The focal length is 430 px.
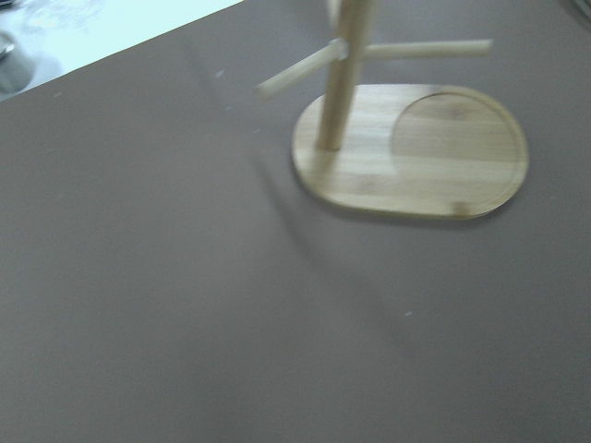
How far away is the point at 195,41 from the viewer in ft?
1.482

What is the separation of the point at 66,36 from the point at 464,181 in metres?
0.499

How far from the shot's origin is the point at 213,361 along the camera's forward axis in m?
0.342

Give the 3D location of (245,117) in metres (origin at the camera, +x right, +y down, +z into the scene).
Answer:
(-0.050, -0.104, 0.420)

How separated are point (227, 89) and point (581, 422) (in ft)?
1.380

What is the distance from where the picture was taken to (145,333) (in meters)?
0.349

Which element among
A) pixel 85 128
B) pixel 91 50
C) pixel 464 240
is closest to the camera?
pixel 464 240

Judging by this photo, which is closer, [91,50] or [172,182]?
[172,182]

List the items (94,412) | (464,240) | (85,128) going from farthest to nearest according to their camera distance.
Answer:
(85,128) → (464,240) → (94,412)

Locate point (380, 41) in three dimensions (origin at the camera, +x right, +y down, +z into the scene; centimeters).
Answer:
(9.0, -19.3, 45.6)

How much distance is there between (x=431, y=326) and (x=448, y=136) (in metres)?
0.180

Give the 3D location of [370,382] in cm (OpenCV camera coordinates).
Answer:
(5.9, 12.5, 33.8)

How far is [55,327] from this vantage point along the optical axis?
1.151 feet

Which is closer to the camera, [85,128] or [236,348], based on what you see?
[236,348]

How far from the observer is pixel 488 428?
1.070 ft

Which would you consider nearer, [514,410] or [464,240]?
[514,410]

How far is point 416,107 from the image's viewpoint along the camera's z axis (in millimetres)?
420

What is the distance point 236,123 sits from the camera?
41.8 centimetres

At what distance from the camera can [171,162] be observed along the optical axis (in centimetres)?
40.2

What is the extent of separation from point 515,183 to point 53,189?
42.3cm

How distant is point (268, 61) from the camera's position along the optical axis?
17.49 inches

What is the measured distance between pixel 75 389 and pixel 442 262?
0.316 meters

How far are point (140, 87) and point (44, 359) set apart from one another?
26.6 centimetres
